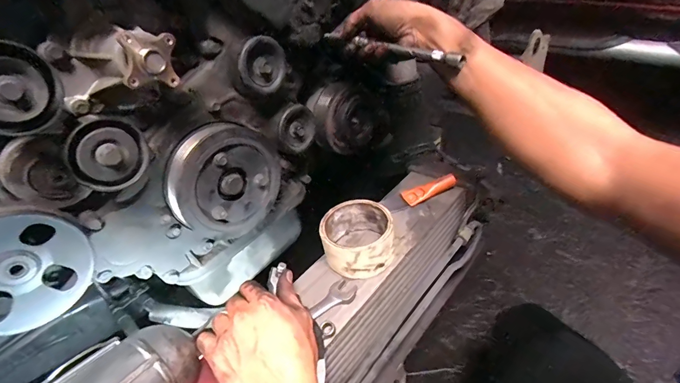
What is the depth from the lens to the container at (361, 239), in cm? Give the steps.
Edge pixels: (356, 199), (356, 279)
Real size parallel to the image plane ≈ 10.1 cm
Size in the image = 279 − 199 = 80 px
Focal length ≈ 370 px
Depth = focal length × real size / size in the image = 370 × 10.1 / 80 = 46.7 cm
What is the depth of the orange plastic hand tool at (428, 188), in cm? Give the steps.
Edge pixels: (404, 200), (457, 180)
Real size parallel to the image plane ≈ 8.3 cm
Size in the image = √((457 − 404)² + (200 − 180)²) = 57 px
Depth = focal length × real size / size in the image = 370 × 8.3 / 57 = 53.9 cm
